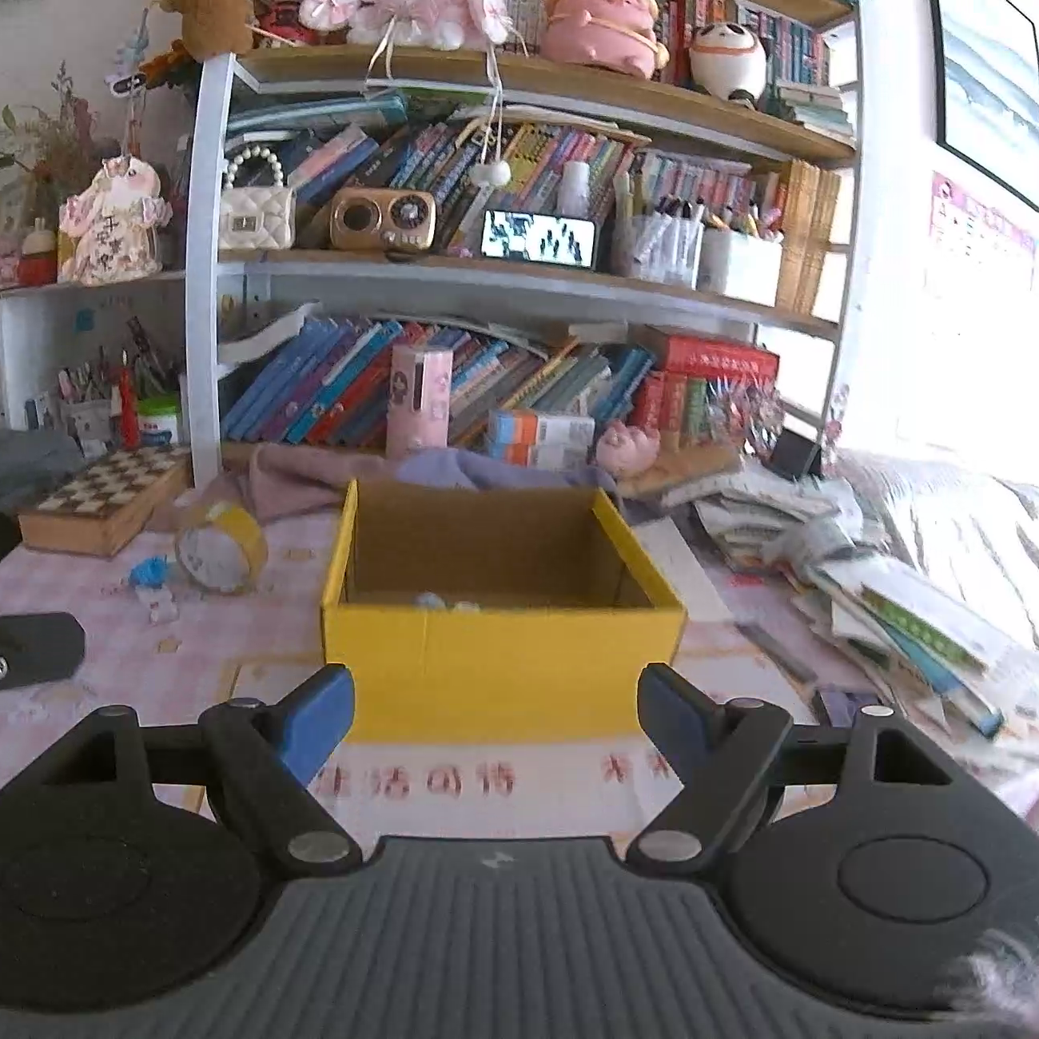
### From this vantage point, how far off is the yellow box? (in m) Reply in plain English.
Looks like 0.395 metres.

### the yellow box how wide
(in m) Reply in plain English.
It's about 0.238 metres across.

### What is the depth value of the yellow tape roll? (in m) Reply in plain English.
Somewhere near 0.538 metres.

